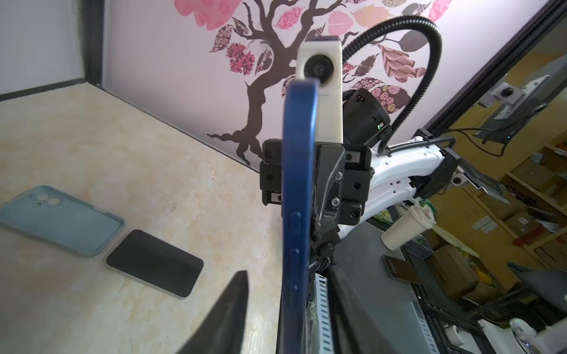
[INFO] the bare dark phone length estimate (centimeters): 14.7
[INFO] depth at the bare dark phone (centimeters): 35.8
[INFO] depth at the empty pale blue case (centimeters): 33.4
